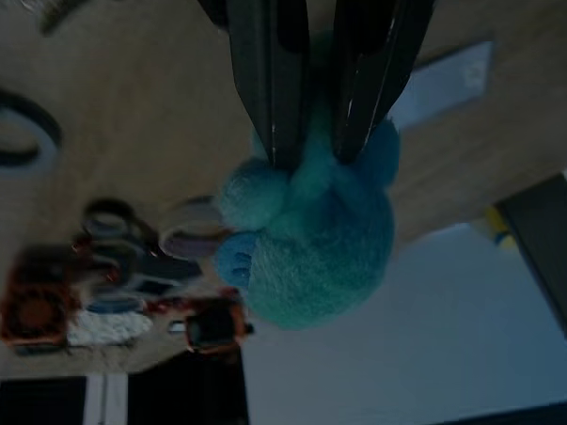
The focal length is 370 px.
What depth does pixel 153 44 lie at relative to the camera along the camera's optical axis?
0.652ft

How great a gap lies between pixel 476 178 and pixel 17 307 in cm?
50.7

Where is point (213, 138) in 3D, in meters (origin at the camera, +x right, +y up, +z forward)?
(-0.052, 0.055, 0.275)

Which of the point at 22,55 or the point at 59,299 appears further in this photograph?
the point at 59,299

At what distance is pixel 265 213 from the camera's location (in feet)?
0.324

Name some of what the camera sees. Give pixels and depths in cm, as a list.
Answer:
- plush toy (311, 249): 9.6 cm

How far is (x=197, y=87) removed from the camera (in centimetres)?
23.1

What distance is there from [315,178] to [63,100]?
19.7cm

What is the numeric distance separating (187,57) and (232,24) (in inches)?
6.39

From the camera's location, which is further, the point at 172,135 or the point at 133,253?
the point at 133,253

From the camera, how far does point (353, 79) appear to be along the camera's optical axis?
0.071m

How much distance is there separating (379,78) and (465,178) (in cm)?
39.4

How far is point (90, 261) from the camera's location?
0.384 metres

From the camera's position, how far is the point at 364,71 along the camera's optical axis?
0.228ft

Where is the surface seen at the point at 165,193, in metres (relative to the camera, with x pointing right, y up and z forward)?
(-0.104, 0.017, 0.324)

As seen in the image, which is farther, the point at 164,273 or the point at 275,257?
the point at 164,273

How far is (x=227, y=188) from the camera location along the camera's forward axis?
101 mm

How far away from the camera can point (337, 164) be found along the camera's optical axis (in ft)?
0.310
